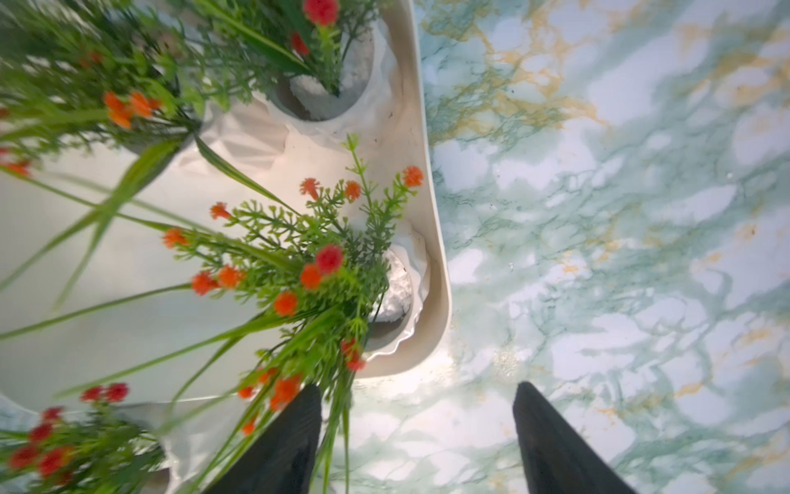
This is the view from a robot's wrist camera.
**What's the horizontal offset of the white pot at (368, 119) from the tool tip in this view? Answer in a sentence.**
The TCP must translate sideways to align with the white pot at (368, 119), by 0.028 m left.

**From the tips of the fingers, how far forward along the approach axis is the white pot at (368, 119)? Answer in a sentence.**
Moving straight along its axis, the tool tip reaches the level of the white pot at (368, 119) after 0.125 m.

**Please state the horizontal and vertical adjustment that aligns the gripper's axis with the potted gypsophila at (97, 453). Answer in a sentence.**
To center the potted gypsophila at (97, 453) on the tool axis, the gripper moves 0.222 m left and 0.123 m down.

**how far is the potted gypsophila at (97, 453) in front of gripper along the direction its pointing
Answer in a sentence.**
Measured along the approach axis, the fingertips are short of the potted gypsophila at (97, 453) by 0.047 m.

